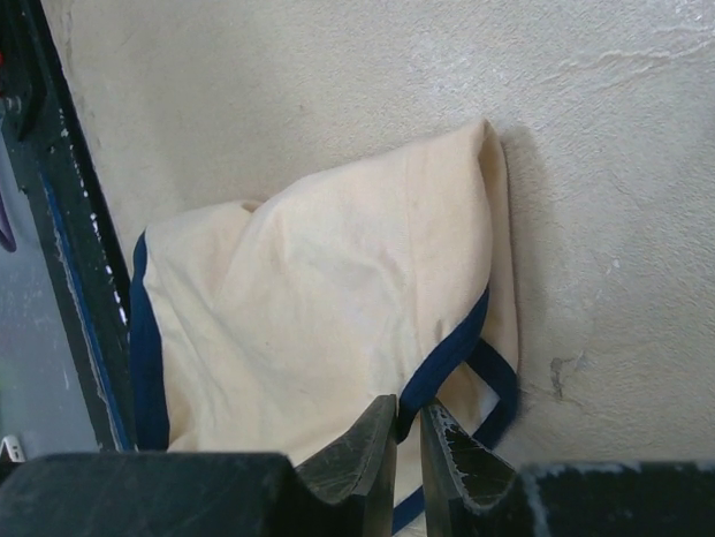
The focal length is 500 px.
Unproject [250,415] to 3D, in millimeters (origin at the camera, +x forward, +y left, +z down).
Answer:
(235, 49, 67)

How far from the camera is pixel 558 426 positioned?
13.6cm

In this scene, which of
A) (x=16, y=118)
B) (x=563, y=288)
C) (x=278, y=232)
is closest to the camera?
(x=563, y=288)

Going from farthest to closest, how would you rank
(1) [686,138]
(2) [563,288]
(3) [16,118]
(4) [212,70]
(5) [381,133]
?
1. (3) [16,118]
2. (4) [212,70]
3. (5) [381,133]
4. (2) [563,288]
5. (1) [686,138]

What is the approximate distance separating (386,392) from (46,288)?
1.290 feet

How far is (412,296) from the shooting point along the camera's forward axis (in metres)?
0.153

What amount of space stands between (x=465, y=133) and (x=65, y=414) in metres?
0.466

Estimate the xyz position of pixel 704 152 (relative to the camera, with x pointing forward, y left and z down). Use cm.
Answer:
(10.3, -7.7, -2.6)

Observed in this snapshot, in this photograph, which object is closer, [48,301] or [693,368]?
[693,368]

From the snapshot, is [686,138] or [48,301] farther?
[48,301]

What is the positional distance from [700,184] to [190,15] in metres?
0.237

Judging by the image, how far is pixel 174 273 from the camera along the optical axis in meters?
0.246

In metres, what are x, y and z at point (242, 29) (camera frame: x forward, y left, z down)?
(0.221, 0.049, -0.102)

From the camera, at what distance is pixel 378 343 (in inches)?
6.68

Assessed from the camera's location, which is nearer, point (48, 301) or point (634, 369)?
point (634, 369)

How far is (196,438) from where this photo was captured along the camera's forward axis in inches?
10.95

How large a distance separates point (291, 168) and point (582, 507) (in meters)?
0.191

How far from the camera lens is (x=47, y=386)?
19.47 inches

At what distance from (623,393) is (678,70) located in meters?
0.079

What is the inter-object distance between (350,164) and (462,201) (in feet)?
0.152

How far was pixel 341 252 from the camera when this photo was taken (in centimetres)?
17.3

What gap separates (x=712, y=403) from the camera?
0.107m

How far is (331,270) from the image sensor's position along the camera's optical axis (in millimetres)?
179
